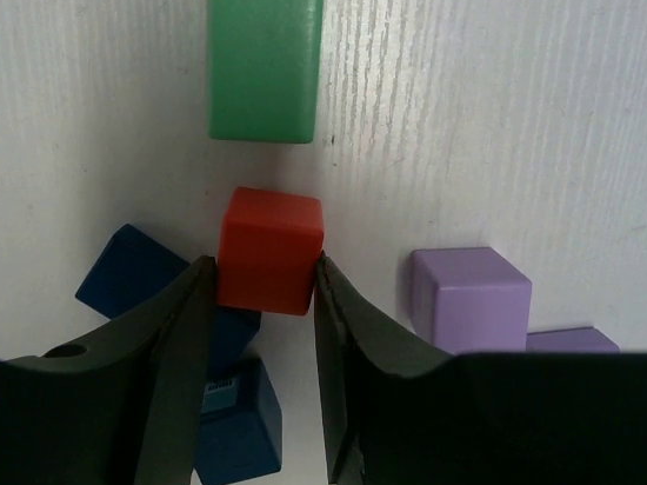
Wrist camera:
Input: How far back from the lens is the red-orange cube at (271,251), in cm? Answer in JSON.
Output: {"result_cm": 14}
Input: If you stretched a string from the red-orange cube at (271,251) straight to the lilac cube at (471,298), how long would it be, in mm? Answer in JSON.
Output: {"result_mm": 63}
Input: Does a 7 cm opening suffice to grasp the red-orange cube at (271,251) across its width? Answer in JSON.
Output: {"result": true}
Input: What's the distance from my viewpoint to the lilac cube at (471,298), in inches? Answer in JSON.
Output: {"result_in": 6}
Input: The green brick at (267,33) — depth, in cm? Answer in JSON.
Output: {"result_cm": 12}
